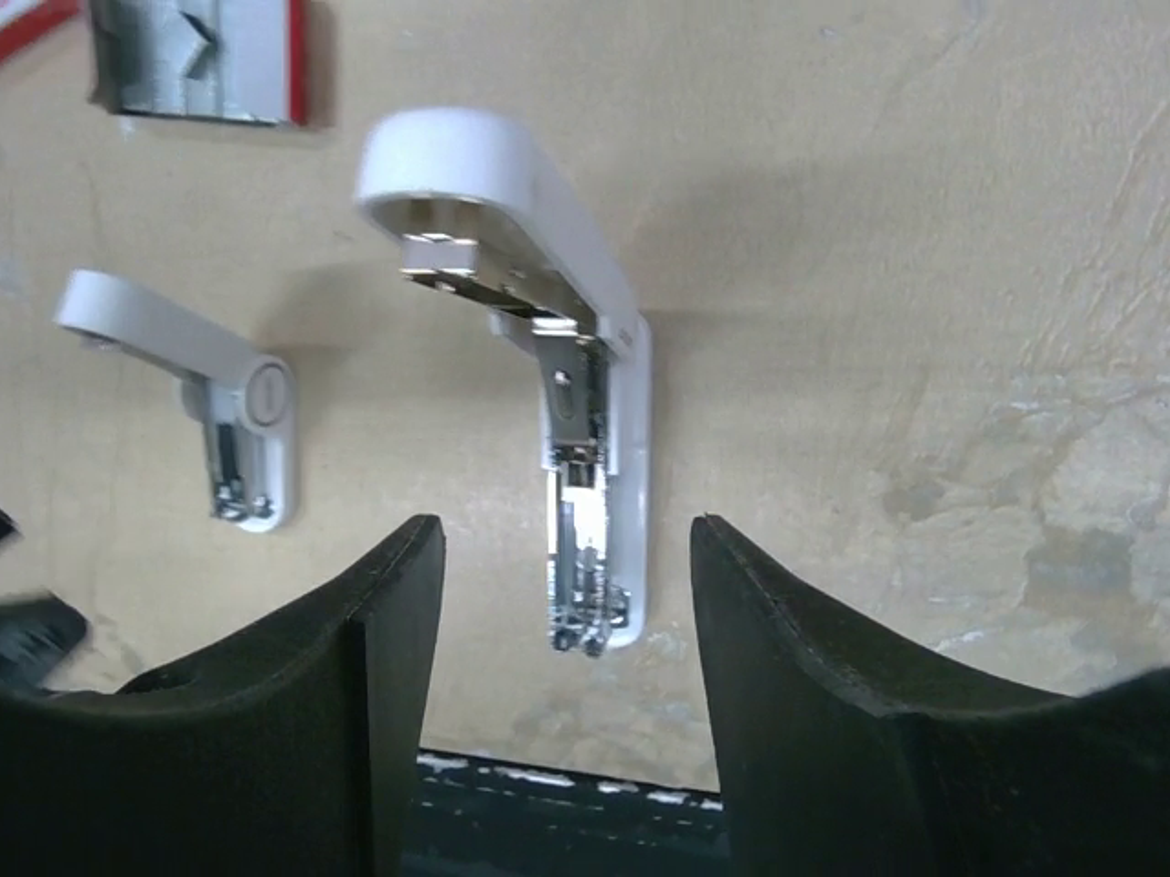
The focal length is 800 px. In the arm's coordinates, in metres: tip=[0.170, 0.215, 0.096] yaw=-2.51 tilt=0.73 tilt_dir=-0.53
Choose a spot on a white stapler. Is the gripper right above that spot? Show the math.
White stapler: pixel (465, 192)
Where the gripper would land: (673, 434)
Offset right in the picture ≈ -0.008 m
Offset up in the picture ≈ 0.060 m
Picture right, in the arm's axes = (cos(yaw), sin(yaw)) = (cos(-2.51), sin(-2.51)) = (-0.807, -0.590)
Picture up, in the arm's axes = (-sin(yaw), cos(yaw)) = (0.590, -0.807)
Move = offset right × picture right + offset up × picture up = -0.008 × (-0.807, -0.590) + 0.060 × (0.590, -0.807) = (0.042, -0.044) m
Target = tip + move = (0.170, 0.215) + (0.042, -0.044) = (0.212, 0.171) m
Distance to move = √(0.042² + (-0.044)²) = 0.061 m
Lined up (within 0.02 m)? 0.061 ≥ 0.02, so no
